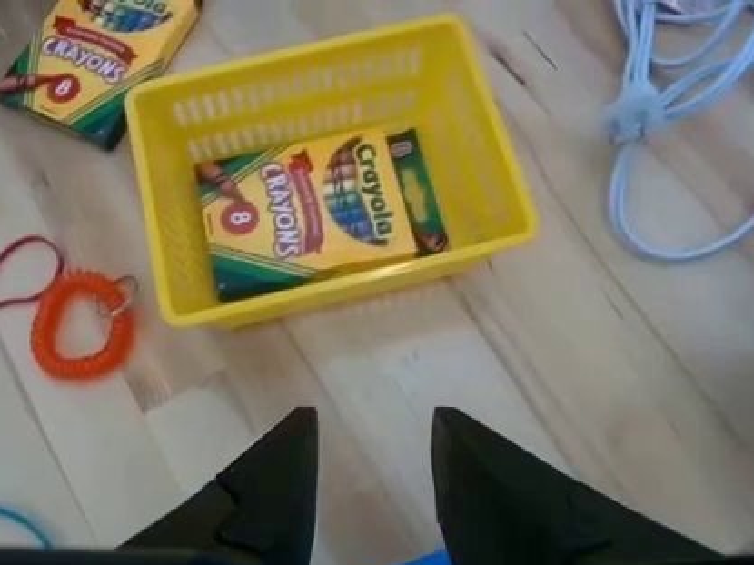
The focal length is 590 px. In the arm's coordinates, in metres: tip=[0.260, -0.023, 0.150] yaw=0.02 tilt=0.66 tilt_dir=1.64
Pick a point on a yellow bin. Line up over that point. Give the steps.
Yellow bin: pixel (478, 251)
Spot straight below the gripper: (357, 477)
Error right in the picture: about 0.048 m
Error up in the picture: about 0.082 m
Picture right, in the arm's axes = (cos(yaw), sin(yaw)) = (cos(0.02), sin(0.02)) = (1.000, 0.020)
Picture up, in the arm's axes = (-sin(yaw), cos(yaw)) = (-0.020, 1.000)
Move = error right * picture right + error up * picture up = 0.048 * (1.000, 0.020) + 0.082 * (-0.020, 1.000) = (0.046, 0.083) m
Goal = tip + move = (0.260, -0.023) + (0.046, 0.083) = (0.306, 0.060) m
Distance to move = sqrt(0.046^2 + 0.083^2) = 0.095 m
Lined up before moving (within 0.02 m)? 0.095 >= 0.02, so no
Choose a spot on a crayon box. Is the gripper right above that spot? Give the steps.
Crayon box: pixel (317, 206)
Spot straight below the gripper: (357, 477)
Error right in the picture: about -0.017 m
Error up in the picture: about 0.126 m
Picture right, in the arm's axes = (cos(yaw), sin(yaw)) = (cos(0.02), sin(0.02)) = (1.000, 0.020)
Picture up, in the arm's axes = (-sin(yaw), cos(yaw)) = (-0.020, 1.000)
Move = error right * picture right + error up * picture up = -0.017 * (1.000, 0.020) + 0.126 * (-0.020, 1.000) = (-0.020, 0.126) m
Goal = tip + move = (0.260, -0.023) + (-0.020, 0.126) = (0.240, 0.103) m
Distance to move = sqrt((-0.020)^2 + 0.126^2) = 0.128 m
Lined up (within 0.02 m)? 0.128 >= 0.02, so no
